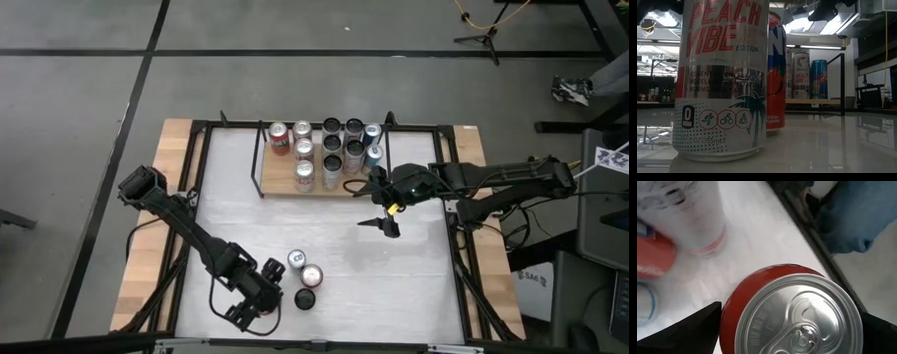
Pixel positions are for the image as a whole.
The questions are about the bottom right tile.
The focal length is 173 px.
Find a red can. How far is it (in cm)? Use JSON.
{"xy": [791, 322], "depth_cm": 7.0}
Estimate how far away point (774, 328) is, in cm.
7.0
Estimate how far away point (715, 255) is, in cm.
20.6
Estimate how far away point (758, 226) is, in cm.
21.6
